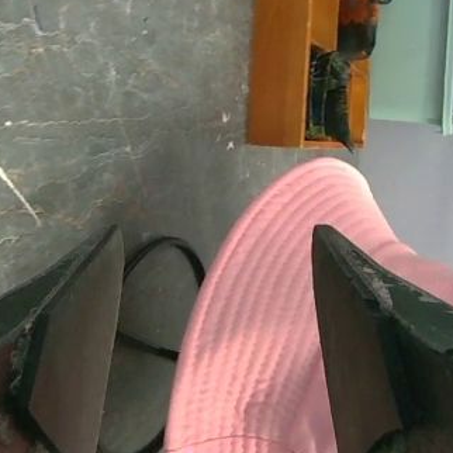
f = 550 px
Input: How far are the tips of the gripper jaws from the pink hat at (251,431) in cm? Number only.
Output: 13.1
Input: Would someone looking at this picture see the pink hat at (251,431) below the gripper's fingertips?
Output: yes
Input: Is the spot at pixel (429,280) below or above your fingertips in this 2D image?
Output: below
